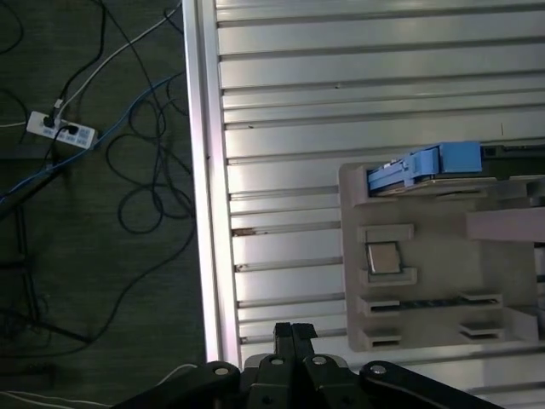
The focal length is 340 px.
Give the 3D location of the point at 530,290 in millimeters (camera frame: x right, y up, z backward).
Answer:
(292, -91, -375)

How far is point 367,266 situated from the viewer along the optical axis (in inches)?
14.42

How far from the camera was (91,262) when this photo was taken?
119.2 centimetres

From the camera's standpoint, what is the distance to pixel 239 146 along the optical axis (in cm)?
38.0

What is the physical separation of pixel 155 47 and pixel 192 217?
637mm

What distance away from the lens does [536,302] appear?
37.5 cm

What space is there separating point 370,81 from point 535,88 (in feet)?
0.638

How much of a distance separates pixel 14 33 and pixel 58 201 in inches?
25.29

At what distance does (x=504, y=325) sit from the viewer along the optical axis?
14.45 inches

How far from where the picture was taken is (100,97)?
1.216m

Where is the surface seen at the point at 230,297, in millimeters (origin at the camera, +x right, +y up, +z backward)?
(-45, -97, -372)

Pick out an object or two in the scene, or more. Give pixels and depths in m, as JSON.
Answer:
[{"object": "bench", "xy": [281, 77], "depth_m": 0.385}]

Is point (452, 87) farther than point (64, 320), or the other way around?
point (64, 320)

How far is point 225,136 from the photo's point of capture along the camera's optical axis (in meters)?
0.382

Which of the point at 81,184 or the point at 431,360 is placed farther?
the point at 81,184

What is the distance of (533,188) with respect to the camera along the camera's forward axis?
0.352m

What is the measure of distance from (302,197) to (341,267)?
0.295 ft
